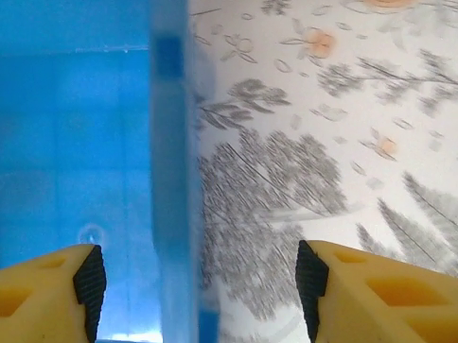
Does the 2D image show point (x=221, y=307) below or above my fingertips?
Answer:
below
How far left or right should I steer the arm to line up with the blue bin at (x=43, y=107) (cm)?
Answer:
left by 9.1
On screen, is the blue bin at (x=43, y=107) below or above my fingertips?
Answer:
above
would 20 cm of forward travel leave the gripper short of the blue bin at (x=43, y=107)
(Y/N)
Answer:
N
